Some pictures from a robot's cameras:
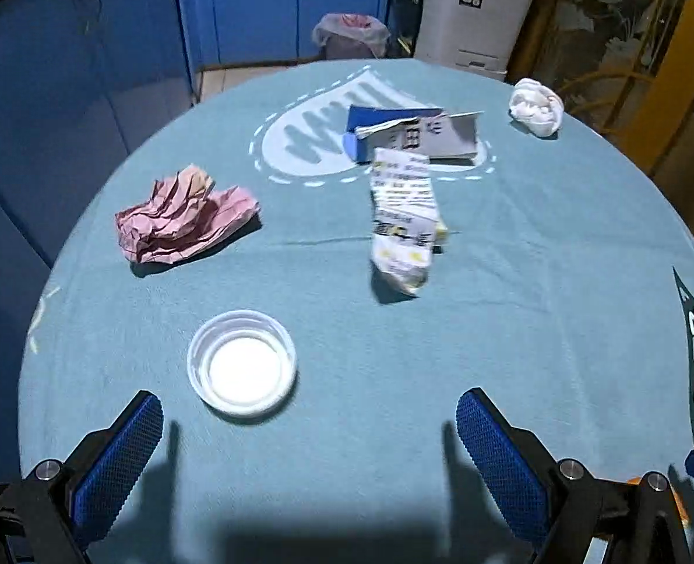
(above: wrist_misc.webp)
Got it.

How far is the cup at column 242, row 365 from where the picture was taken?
0.125 m.
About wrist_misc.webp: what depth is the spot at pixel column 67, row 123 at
0.371 m.
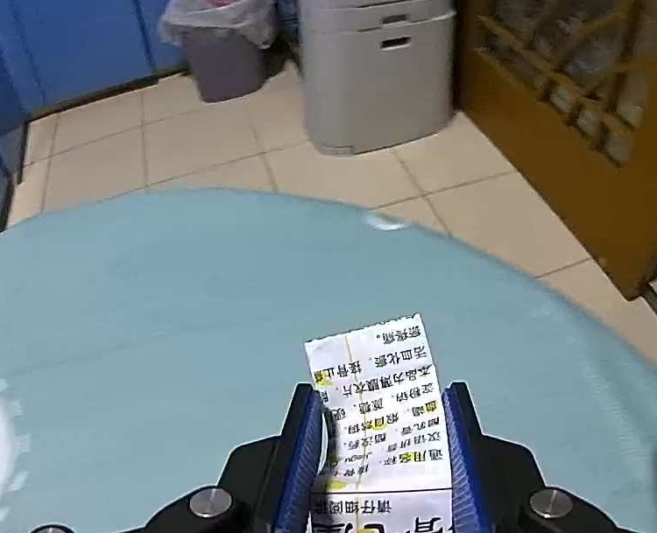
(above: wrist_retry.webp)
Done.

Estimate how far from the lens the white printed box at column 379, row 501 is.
0.107 m.
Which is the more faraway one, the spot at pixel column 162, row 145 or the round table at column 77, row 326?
The spot at pixel column 162, row 145.
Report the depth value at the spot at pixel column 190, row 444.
0.198 m.
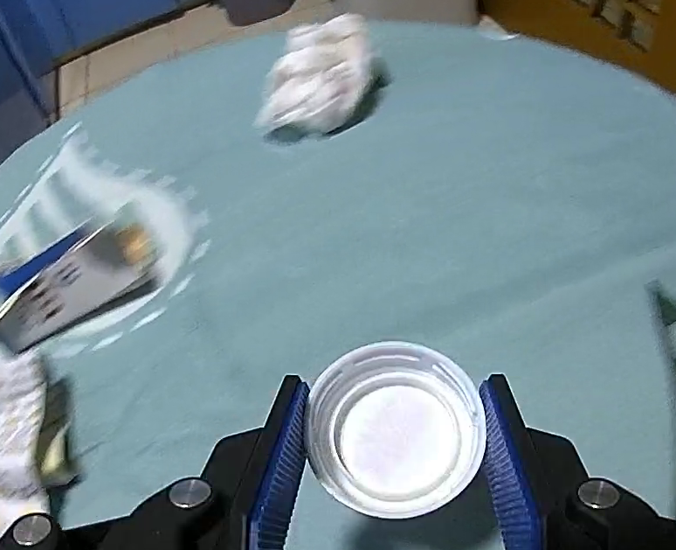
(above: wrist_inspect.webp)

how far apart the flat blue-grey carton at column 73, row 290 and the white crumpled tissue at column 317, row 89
0.145 m.
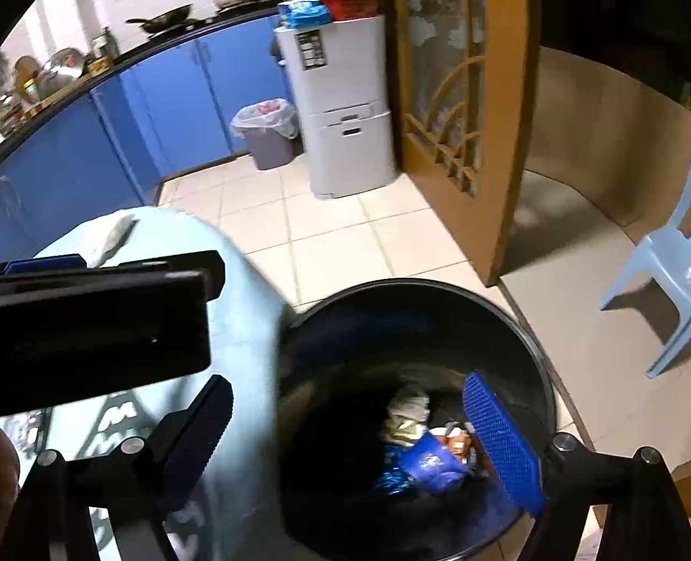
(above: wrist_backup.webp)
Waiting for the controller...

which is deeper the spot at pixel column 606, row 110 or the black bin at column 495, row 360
The spot at pixel column 606, row 110.
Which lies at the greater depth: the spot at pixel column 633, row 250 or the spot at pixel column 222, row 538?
The spot at pixel column 633, row 250.
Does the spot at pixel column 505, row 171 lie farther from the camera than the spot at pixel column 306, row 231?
No.
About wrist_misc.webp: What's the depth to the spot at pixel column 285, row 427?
0.122 m.
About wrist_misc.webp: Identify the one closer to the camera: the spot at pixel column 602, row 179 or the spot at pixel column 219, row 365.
The spot at pixel column 219, row 365.
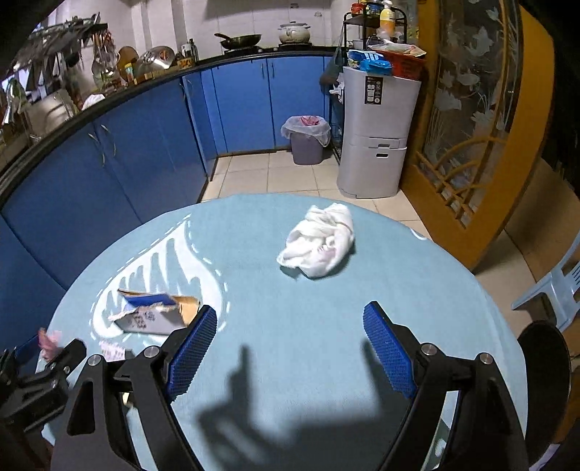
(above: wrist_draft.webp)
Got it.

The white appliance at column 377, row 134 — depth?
0.912 m.
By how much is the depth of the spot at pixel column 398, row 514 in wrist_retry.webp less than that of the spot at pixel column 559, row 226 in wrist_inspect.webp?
0.104 m.
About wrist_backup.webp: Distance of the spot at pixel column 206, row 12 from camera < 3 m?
Yes.
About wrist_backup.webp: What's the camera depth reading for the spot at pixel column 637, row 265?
0.620 m.
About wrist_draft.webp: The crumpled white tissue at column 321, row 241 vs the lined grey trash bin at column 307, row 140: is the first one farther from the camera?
No.
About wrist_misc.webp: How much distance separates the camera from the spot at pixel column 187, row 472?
0.106 m.
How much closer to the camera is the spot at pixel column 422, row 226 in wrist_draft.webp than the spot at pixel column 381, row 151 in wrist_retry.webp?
0.252 m.
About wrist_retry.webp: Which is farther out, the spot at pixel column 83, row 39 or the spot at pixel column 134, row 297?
The spot at pixel column 83, row 39.
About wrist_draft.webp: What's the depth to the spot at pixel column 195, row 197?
1.176 m.
